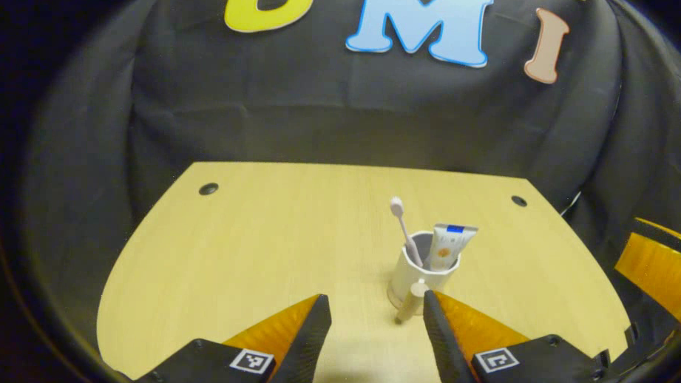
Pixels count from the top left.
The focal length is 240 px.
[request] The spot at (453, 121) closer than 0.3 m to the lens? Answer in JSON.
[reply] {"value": false}
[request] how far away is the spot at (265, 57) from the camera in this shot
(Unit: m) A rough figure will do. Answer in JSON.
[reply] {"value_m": 0.48}
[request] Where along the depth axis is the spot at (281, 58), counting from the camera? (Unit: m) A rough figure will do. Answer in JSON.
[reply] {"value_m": 0.48}
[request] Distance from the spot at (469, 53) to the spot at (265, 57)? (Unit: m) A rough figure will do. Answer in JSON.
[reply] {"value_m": 0.51}
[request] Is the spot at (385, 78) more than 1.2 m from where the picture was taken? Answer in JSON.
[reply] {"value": false}
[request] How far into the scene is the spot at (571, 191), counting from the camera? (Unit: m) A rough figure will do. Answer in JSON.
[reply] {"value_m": 0.58}
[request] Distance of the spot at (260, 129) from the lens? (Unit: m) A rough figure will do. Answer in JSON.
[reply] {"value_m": 0.62}
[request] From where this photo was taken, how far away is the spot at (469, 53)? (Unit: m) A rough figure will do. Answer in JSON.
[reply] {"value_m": 0.43}
